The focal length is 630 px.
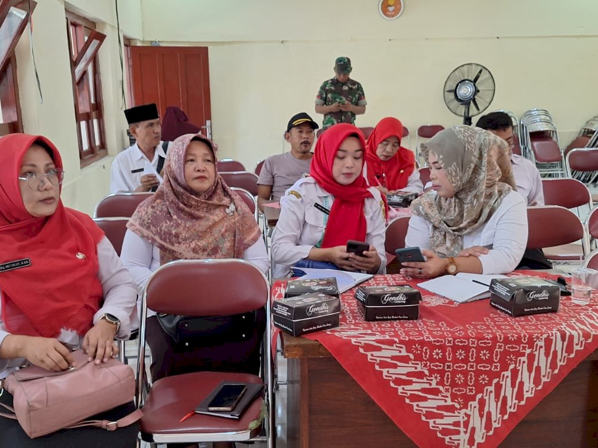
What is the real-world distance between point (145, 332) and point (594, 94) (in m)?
8.63

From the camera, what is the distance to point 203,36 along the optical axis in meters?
8.32

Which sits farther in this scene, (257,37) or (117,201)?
(257,37)

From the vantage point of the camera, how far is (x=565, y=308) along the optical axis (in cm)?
185

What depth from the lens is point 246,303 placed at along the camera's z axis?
6.73 ft

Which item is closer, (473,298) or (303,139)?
(473,298)

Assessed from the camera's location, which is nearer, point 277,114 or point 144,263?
point 144,263

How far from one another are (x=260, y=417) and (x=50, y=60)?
3.58 metres

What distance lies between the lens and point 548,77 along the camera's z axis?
350 inches

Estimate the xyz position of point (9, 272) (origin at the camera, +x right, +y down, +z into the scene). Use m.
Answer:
(-0.81, 0.14, 1.72)

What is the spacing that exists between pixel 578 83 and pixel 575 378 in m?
8.14

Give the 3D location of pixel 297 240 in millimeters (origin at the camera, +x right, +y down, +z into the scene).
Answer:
(-9, 74, 2790)

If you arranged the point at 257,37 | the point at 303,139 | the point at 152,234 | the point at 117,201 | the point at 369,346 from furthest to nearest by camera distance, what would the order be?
the point at 257,37
the point at 303,139
the point at 117,201
the point at 152,234
the point at 369,346

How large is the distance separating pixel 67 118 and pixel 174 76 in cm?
271

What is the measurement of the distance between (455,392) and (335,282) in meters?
0.48

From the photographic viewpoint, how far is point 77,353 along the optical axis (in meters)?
1.75

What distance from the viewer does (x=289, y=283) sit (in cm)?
191

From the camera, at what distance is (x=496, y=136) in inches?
97.3

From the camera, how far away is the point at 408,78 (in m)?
8.67

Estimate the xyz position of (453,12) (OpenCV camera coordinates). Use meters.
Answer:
(2.04, -2.79, 8.57)

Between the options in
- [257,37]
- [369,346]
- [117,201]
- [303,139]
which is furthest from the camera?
[257,37]

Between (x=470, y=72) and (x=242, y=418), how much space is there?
7574 millimetres

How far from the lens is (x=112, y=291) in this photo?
1.96 m
